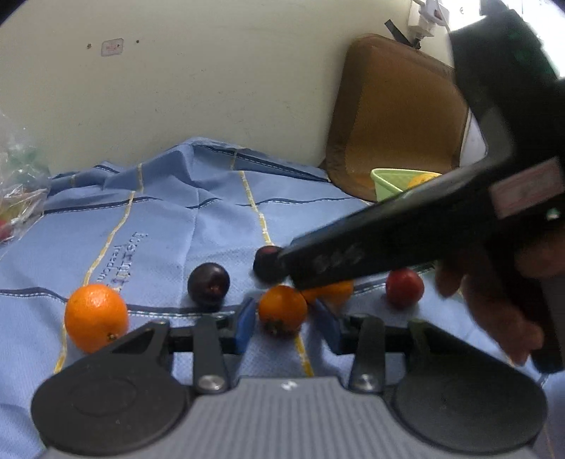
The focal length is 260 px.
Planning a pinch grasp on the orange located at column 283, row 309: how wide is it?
3 cm
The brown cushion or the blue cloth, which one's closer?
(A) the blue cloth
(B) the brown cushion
(A)
